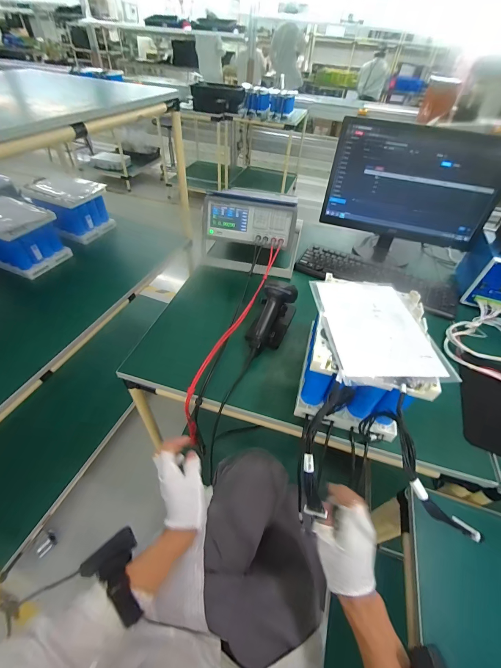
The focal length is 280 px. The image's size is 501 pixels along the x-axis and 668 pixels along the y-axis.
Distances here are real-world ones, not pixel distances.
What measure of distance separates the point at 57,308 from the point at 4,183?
28.17 inches

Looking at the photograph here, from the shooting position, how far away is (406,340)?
0.444m

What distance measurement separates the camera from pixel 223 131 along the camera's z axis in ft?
7.520

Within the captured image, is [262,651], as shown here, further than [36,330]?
No

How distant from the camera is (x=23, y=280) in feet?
3.120

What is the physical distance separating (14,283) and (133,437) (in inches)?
27.91

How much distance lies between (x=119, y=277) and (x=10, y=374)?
1.940 feet

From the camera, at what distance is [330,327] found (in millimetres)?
457

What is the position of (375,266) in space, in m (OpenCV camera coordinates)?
(0.373, -0.202, 0.842)

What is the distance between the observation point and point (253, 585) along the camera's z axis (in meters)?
0.466

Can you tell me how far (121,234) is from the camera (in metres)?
1.278

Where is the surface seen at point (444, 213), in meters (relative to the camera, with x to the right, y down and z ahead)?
(0.535, -0.334, 0.784)

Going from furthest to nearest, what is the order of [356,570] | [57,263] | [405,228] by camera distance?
1. [57,263]
2. [405,228]
3. [356,570]

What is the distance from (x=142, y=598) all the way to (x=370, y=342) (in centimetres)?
47.7

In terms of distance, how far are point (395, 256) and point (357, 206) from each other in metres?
0.226

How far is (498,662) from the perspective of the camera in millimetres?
519

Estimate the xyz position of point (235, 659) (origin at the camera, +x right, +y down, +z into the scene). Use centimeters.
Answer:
(-2.1, 47.0, 40.9)

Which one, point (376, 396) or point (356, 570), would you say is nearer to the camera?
point (356, 570)

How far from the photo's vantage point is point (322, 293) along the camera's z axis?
0.512 m

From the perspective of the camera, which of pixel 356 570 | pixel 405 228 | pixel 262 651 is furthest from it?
pixel 405 228

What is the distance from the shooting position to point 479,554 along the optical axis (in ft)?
1.922

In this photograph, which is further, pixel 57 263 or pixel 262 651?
pixel 57 263

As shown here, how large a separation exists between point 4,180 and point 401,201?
1686mm
